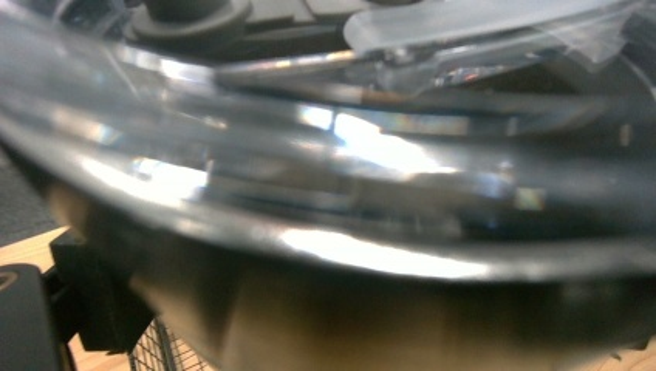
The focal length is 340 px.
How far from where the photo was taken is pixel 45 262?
32.1 cm

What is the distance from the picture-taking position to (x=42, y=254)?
328 mm

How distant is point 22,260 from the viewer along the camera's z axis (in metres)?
0.322

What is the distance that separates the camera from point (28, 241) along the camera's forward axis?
337 mm
